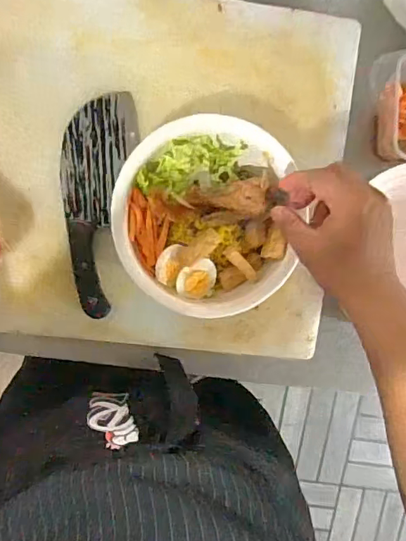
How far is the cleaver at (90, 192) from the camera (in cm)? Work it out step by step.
Endpoints: (125, 92), (89, 317)
Real size ~ 26.2 cm
Size in the image = sqrt((125 - 89)**2 + (317 - 92)**2) = 228 px
Focal length ~ 480 px
Depth = focal length * real size / size in the image = 480 * 26.2 / 228 = 55.2 cm
